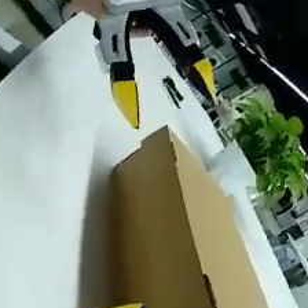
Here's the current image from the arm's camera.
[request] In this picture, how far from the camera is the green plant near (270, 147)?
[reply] Roughly 79.7 cm.
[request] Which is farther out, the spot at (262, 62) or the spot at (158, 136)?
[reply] The spot at (262, 62).
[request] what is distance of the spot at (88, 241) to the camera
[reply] Roughly 25.5 cm.
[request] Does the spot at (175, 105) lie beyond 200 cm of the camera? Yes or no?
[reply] No.
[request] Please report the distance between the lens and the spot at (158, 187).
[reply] Roughly 28.2 cm.
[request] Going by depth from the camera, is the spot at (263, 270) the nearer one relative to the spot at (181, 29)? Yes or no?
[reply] No.
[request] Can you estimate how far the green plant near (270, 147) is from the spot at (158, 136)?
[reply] Roughly 55.6 cm.
